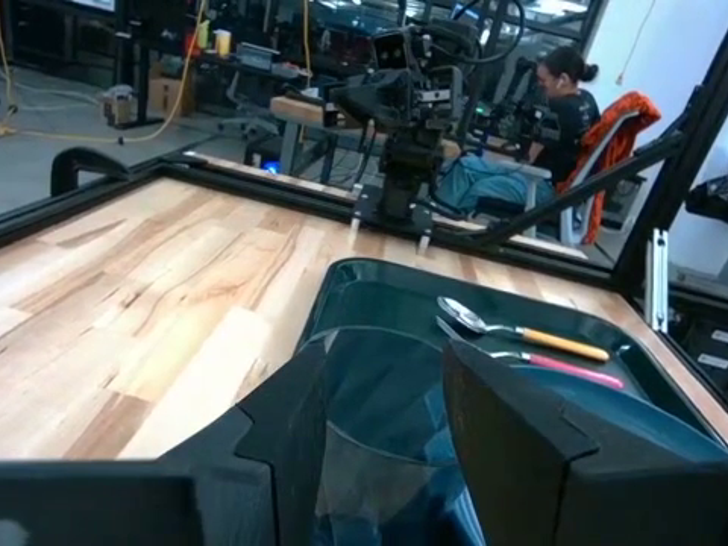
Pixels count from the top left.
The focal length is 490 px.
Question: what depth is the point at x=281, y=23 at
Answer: 165.1 in

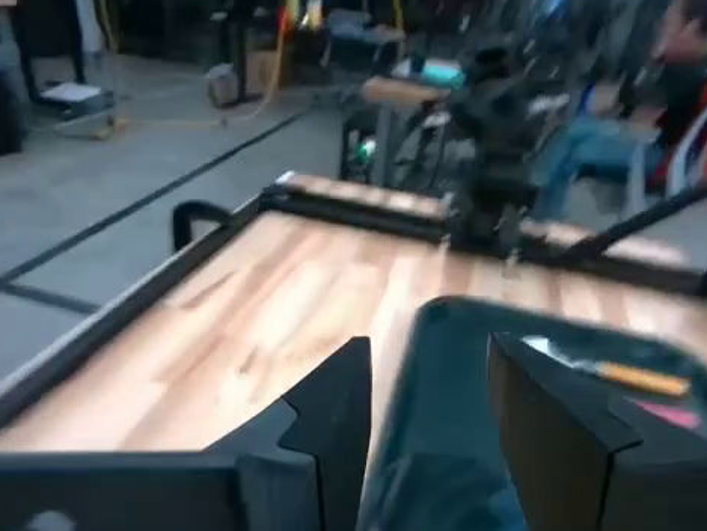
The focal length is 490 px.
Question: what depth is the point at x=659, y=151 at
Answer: 78.7 in

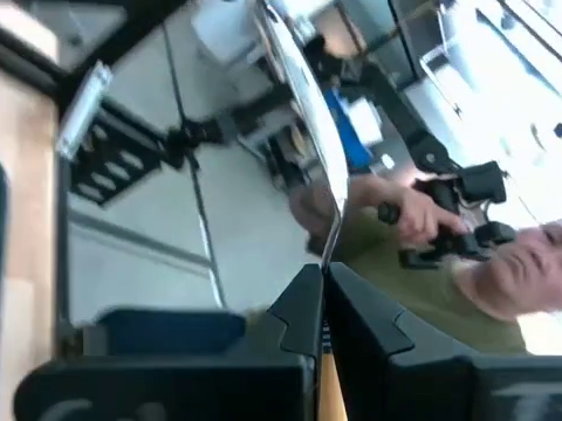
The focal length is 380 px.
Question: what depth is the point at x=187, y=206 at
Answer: 98.2 in

